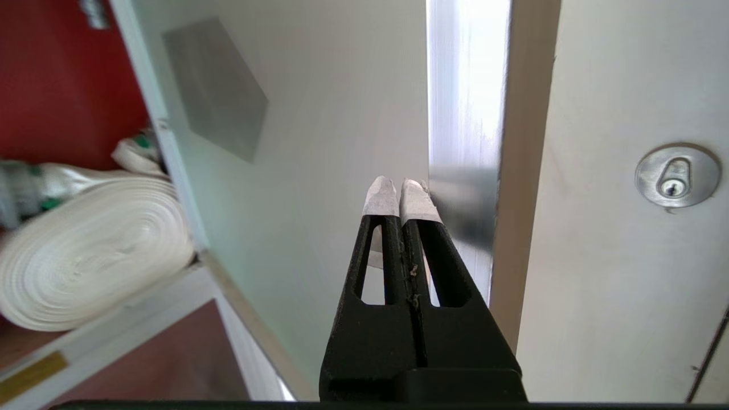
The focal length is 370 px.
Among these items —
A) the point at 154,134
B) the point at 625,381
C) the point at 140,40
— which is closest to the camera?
the point at 625,381

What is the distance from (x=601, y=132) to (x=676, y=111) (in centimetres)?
4.8

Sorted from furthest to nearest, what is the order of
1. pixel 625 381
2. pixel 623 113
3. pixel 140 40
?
pixel 140 40 > pixel 625 381 > pixel 623 113

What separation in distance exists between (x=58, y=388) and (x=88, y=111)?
0.439 meters

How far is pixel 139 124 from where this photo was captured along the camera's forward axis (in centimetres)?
68.6

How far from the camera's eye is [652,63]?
0.256m

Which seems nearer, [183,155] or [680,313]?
[680,313]

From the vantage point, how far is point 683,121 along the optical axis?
0.841 feet

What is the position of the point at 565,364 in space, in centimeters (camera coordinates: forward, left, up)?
(39.4, -21.6, -17.1)

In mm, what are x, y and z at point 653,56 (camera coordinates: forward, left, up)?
(255, -201, 105)

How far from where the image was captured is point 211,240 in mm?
638

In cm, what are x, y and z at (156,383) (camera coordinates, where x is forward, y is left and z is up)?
(66.5, 38.1, -32.2)

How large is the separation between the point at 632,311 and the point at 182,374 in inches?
29.16

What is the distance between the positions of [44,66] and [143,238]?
0.995 feet

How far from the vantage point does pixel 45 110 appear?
581mm

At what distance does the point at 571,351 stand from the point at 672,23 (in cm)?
30.8

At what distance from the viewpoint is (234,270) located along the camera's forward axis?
593mm

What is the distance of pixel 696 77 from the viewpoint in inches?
9.61

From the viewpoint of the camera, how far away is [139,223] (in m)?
0.620

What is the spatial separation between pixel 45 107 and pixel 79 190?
15.2 centimetres

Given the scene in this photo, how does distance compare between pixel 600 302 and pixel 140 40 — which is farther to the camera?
pixel 140 40

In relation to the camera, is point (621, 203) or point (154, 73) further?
point (154, 73)

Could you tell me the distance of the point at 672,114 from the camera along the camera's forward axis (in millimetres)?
259
